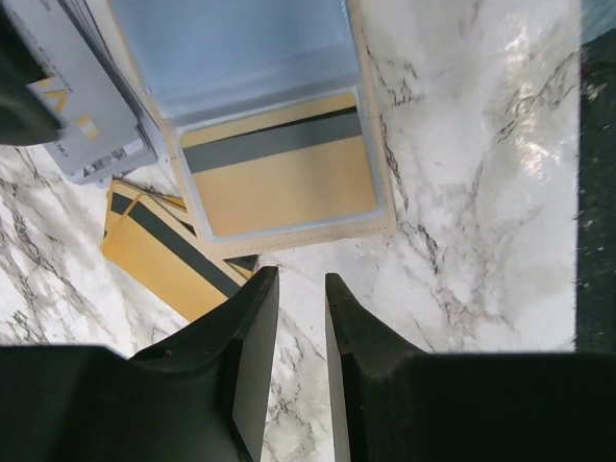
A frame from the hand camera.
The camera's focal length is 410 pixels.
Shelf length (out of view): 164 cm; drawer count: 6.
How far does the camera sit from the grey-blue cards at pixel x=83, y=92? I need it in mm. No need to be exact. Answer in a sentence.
In camera coordinates, the grey-blue cards at pixel x=83, y=92 has a depth of 193 millimeters.
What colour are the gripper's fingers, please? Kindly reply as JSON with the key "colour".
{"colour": "black"}
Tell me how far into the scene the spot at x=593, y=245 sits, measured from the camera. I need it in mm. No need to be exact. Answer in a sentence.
Relative to the camera, the spot at x=593, y=245 sits at a depth of 209 millimeters.
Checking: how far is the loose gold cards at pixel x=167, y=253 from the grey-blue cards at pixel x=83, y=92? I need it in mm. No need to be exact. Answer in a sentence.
The Euclidean distance from the loose gold cards at pixel x=167, y=253 to the grey-blue cards at pixel x=83, y=92 measures 91 millimeters.
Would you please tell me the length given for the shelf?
164 cm
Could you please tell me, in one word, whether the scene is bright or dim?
Bright
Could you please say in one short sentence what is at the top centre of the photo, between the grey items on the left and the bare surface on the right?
It is an open tray-like holder with a flat, striped card inside.
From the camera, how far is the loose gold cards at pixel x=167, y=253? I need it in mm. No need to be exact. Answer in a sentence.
The loose gold cards at pixel x=167, y=253 is at a depth of 232 millimeters.
